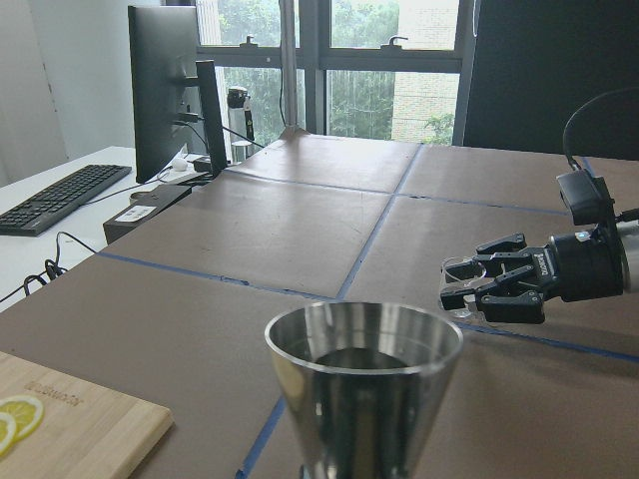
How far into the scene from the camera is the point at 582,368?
498mm

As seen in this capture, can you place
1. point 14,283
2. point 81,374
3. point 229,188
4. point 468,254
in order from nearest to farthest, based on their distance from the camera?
point 81,374, point 468,254, point 14,283, point 229,188

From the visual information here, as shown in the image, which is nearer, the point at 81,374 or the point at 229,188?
the point at 81,374

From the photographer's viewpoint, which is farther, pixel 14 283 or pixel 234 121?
pixel 234 121

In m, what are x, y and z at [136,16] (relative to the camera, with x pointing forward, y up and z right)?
(0.785, 0.383, -0.312)

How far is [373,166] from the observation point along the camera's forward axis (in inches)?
43.85

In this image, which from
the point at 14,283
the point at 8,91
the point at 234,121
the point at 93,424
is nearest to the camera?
the point at 93,424

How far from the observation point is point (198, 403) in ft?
1.50

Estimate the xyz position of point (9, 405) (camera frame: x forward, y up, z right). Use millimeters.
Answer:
(427, -152, -287)

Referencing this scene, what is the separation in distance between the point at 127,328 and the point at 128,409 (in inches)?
6.13

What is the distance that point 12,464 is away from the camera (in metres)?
0.38

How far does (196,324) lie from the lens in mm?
570

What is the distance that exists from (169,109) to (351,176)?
1.392ft

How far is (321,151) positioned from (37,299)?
0.79 meters

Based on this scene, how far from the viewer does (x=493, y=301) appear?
0.49m

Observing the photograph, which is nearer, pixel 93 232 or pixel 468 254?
pixel 468 254

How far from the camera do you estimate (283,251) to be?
0.73 m

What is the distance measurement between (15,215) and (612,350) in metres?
1.19

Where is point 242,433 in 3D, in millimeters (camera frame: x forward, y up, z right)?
(426, -176, -71)

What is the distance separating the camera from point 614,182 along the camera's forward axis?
1000 millimetres

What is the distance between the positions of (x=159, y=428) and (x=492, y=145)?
1.63 meters

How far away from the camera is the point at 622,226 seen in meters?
0.46

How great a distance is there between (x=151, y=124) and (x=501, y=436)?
80.7 cm
